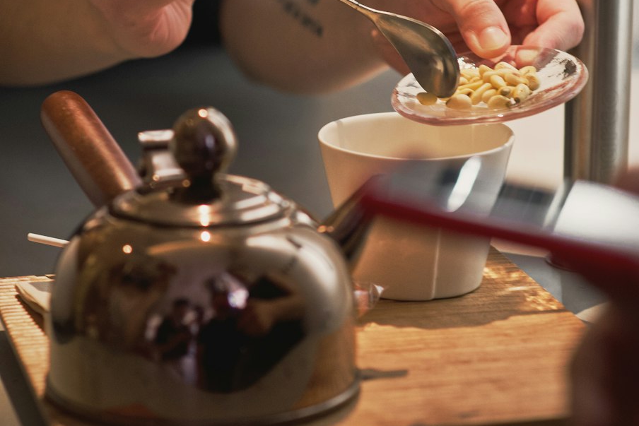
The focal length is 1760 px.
How wide do my fingers need to spread to hold the white ceramic cup? A rough figure will do. Don't use digits.

Ten centimetres

How much length does the small glass plate have? A rough figure will do. Don't use digits.

Eleven centimetres

The stainless steel kettle: how wide? A rough figure will do. Don't use digits.

Fifteen centimetres

Could you figure out which of the kettle lid and the white ceramic cup is farther away?

The white ceramic cup

